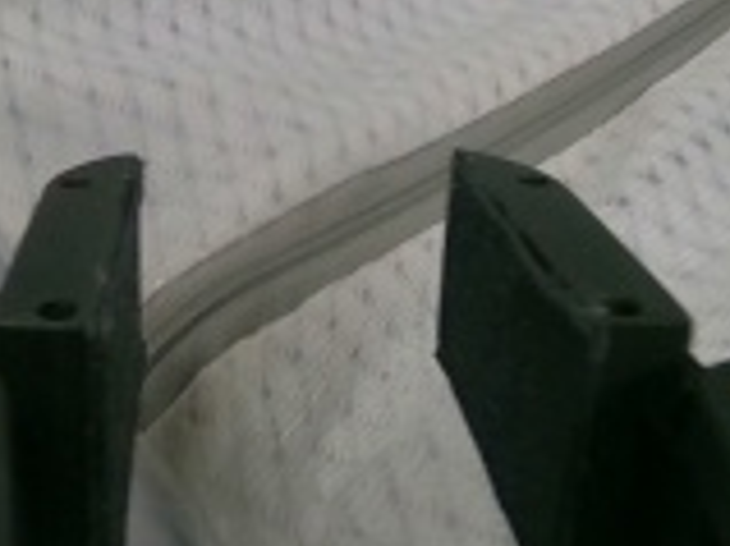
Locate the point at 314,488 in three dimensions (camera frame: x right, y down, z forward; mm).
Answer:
(-6, 24, 116)

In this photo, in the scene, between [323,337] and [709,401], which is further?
[323,337]

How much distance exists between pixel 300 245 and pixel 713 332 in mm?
58

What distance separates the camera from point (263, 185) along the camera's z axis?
0.483 feet

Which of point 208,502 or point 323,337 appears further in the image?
point 323,337

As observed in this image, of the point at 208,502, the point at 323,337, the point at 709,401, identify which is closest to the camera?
the point at 709,401

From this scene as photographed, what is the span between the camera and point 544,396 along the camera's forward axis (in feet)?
0.269

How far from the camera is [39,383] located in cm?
7.0

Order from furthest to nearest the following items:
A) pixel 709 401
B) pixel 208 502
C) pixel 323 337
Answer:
1. pixel 323 337
2. pixel 208 502
3. pixel 709 401

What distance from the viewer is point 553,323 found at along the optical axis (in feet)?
0.264

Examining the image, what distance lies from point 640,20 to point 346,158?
0.067m

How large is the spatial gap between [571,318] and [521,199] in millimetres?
20

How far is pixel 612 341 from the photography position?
0.244 feet

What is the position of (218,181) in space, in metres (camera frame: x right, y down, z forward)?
(-0.022, -0.014, 0.147)

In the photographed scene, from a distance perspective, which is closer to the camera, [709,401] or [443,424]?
[709,401]

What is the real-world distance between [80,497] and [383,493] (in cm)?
5.0

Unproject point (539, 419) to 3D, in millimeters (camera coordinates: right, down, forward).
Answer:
(13, 11, 83)

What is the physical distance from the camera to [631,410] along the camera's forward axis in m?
0.076

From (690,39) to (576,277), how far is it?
126 millimetres

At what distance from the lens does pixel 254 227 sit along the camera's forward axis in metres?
0.142

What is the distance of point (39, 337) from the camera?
0.069 metres

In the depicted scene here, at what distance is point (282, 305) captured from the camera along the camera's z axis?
141 millimetres
